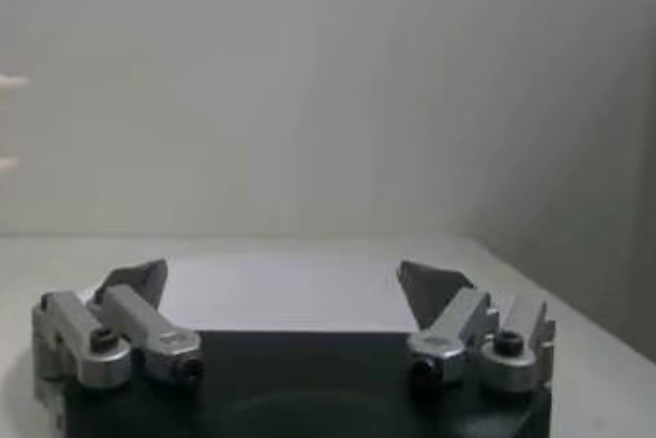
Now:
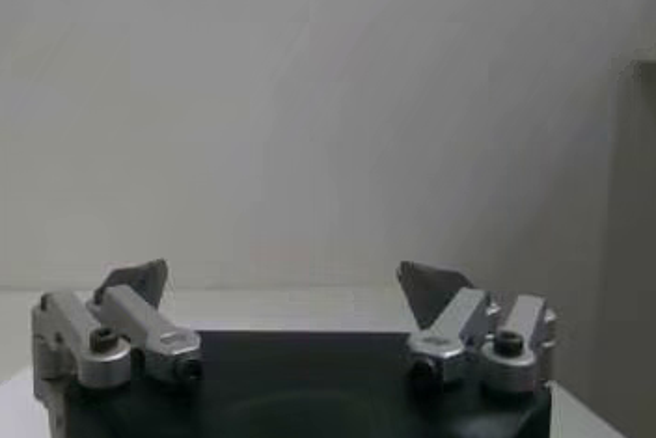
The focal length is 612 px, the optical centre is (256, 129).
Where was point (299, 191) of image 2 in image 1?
[338, 146]
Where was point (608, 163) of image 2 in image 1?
[643, 120]
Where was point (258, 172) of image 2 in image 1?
[300, 128]
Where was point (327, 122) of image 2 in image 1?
[365, 80]
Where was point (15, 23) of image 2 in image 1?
out of view
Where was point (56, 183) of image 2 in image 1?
[114, 139]
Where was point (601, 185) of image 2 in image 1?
[635, 142]
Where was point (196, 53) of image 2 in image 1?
[241, 16]
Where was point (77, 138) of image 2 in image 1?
[132, 97]
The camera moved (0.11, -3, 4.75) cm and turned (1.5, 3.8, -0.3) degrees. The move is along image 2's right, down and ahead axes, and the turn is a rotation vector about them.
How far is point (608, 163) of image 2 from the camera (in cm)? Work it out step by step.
In image 1: (643, 120)
Lens distortion: small
With the camera's turn undone = (643, 120) rotated by (-1.5, -3.8, 0.3) degrees = (588, 138)
Parallax in y = 138 - 163 = -25 px
Pixels from centre = 138 - 129 = 9 px
Depth = (focal length × move down - pixels from centre × move ahead) / parallax = (612 × (-3) - 9 × 4.75) / (-25) = (-1836 - 42.75) / (-25) = -1878.75 / (-25) = 75.2 cm
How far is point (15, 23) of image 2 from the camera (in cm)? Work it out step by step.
In image 1: out of view, so can't triangulate
Depth ≈ 66.2 cm
